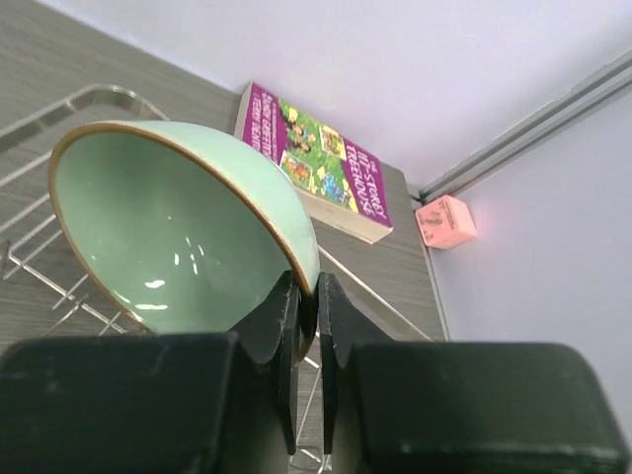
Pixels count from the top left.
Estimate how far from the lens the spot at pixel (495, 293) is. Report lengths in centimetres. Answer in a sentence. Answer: The distance between the lens and the spot at pixel (495, 293) is 53 centimetres.
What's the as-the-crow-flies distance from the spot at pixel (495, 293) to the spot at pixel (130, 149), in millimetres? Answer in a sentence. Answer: The actual distance between the spot at pixel (495, 293) and the spot at pixel (130, 149) is close to 512 millimetres.
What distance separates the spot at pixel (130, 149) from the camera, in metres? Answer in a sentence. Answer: Looking through the camera, the spot at pixel (130, 149) is about 0.15 metres away.
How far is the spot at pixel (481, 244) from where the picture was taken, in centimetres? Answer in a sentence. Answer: Measured from the camera, the spot at pixel (481, 244) is 57 centimetres away.
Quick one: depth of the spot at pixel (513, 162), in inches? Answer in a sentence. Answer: In this image, the depth of the spot at pixel (513, 162) is roughly 22 inches.
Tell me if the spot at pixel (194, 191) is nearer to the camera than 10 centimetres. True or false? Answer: False
